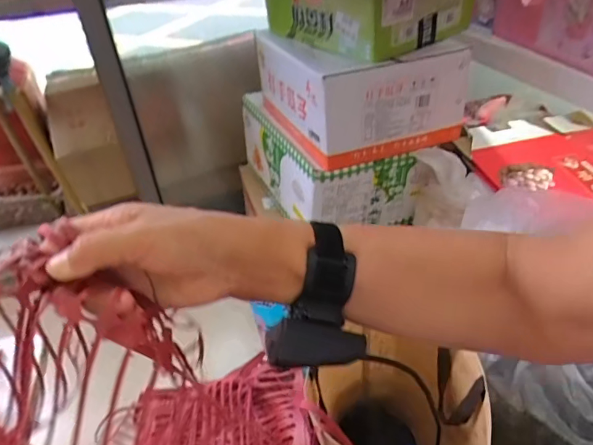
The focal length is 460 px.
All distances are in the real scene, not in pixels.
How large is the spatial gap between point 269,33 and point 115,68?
15.27 inches

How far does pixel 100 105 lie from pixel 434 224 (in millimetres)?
1144

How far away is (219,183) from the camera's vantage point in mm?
1422

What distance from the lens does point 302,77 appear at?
0.810 meters

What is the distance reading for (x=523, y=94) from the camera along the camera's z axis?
35.17 inches

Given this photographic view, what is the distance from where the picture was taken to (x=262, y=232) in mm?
309

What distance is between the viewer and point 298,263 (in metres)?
0.317

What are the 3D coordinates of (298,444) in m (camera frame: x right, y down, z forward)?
(0.002, 0.346, 0.713)

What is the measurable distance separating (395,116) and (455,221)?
0.231m

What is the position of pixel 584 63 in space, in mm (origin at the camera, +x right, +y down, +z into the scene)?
(438, -242, 698)

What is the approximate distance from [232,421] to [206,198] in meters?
0.749

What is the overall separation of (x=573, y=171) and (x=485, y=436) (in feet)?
1.794

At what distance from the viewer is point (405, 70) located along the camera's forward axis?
75.5 cm

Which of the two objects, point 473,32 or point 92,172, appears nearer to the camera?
point 473,32

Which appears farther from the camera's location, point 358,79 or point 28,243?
point 358,79

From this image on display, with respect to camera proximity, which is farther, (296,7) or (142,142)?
(142,142)

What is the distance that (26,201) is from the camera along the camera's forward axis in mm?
1517

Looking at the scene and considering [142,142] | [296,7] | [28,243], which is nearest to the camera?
[28,243]

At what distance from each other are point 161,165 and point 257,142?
1.270 feet

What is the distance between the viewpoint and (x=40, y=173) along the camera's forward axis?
53.49 inches

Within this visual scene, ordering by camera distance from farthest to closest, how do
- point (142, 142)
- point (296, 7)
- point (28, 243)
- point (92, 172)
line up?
point (92, 172) > point (142, 142) > point (296, 7) > point (28, 243)

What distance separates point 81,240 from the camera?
11.45 inches

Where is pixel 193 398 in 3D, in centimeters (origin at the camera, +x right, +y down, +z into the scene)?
(-19.7, 33.5, 87.2)
